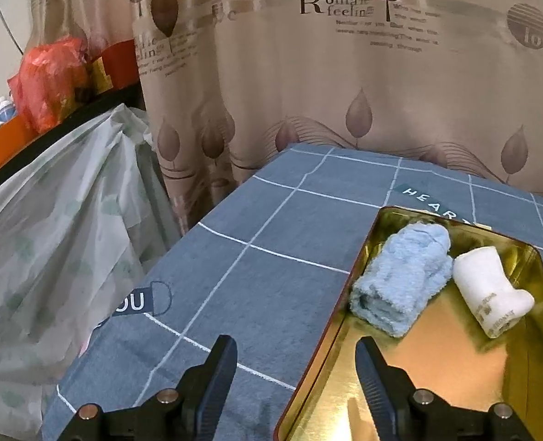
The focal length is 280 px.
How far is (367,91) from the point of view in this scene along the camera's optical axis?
417 millimetres

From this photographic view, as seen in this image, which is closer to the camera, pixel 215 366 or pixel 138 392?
pixel 215 366

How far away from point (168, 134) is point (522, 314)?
61.0 cm

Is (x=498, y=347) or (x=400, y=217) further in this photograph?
(x=400, y=217)

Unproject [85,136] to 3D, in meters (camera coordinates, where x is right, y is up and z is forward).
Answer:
(-0.424, 0.208, 0.525)

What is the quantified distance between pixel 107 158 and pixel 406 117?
0.614 metres

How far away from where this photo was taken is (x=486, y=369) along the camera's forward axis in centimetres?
15.1

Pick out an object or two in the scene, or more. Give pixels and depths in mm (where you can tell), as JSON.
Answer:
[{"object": "gold tin tray", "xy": [498, 390], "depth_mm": 133}, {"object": "plastic sheet", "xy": [38, 261]}, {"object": "patterned curtain", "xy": [346, 87], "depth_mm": 431}, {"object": "rolled white sock", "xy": [491, 296], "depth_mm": 173}, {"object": "folded light-blue fluffy towel", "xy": [401, 277], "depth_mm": 197}]

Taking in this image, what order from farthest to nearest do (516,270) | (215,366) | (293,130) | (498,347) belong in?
(293,130), (516,270), (498,347), (215,366)

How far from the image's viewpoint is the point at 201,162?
2.138 feet

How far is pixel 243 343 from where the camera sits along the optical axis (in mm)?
215

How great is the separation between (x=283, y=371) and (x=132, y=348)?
0.456 ft

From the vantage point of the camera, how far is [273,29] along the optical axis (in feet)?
1.365

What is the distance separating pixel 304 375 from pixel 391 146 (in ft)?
1.402

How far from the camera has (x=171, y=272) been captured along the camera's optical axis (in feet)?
0.930

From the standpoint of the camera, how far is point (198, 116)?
593 mm

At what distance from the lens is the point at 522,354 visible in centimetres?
14.6

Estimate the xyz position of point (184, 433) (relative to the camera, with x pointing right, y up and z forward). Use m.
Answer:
(-0.026, -0.056, 0.058)
